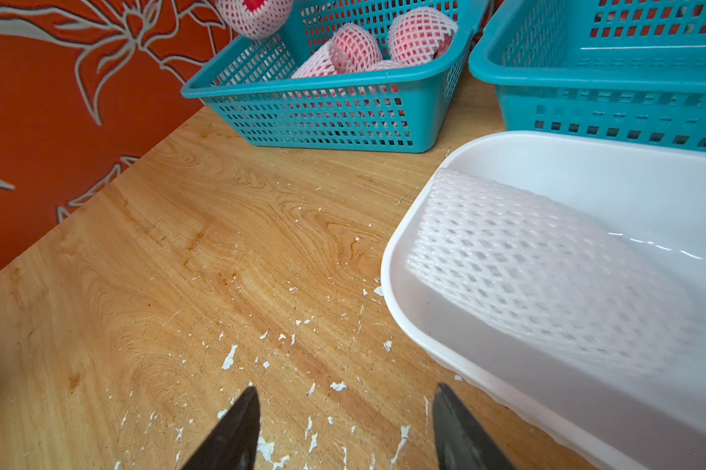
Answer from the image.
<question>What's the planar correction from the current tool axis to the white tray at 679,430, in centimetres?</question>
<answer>You'd move 16.6 centimetres right and 6.1 centimetres down.</answer>
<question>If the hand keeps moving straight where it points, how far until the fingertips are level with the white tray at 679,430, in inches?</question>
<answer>About 1.2 inches.</answer>
